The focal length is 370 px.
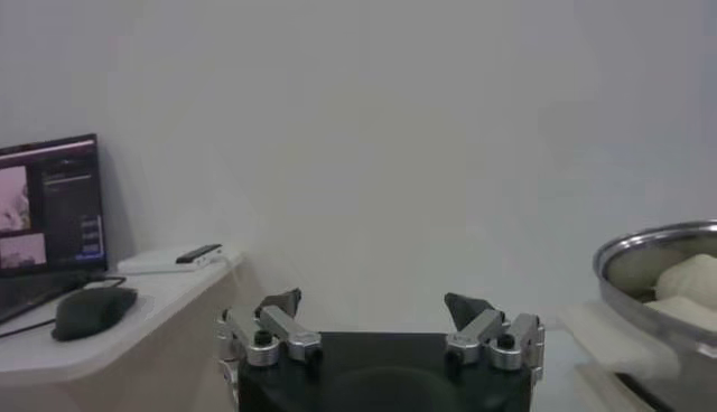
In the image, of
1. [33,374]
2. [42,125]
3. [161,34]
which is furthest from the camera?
[42,125]

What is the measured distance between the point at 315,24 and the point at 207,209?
1.234 feet

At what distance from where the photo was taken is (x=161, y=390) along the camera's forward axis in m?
0.755

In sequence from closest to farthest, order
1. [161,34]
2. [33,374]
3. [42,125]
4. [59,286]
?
1. [33,374]
2. [59,286]
3. [161,34]
4. [42,125]

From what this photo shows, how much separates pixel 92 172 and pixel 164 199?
5.16 inches

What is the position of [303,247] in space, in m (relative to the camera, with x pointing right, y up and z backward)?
(-0.103, -0.072, -0.663)

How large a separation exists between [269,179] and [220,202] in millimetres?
104

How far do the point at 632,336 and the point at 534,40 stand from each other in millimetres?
473

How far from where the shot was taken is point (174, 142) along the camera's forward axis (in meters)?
0.664

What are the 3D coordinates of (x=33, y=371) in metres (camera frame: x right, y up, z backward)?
(-0.308, -0.154, -0.344)

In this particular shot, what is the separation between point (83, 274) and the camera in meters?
0.619

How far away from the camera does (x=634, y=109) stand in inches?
22.20

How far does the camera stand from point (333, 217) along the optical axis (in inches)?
25.49

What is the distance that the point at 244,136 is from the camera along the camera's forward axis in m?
0.647

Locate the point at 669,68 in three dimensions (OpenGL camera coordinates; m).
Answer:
(0.466, 0.209, -0.550)

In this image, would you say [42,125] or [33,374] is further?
[42,125]

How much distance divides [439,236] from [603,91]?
1.114 feet

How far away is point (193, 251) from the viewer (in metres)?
0.632

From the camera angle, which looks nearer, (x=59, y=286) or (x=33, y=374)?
(x=33, y=374)

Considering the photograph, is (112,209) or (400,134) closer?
(400,134)

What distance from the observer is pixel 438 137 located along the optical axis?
607 mm

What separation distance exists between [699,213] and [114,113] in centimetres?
100.0

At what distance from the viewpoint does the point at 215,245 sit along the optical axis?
2.132 feet
